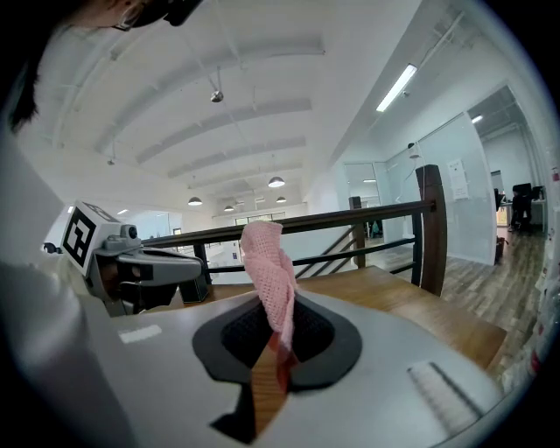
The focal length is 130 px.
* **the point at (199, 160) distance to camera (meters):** 4.38
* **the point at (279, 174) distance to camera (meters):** 6.22
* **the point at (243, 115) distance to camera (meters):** 2.85
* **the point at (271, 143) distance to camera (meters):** 4.27
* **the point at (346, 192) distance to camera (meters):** 3.25
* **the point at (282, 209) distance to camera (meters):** 6.85
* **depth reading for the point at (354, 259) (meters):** 2.32
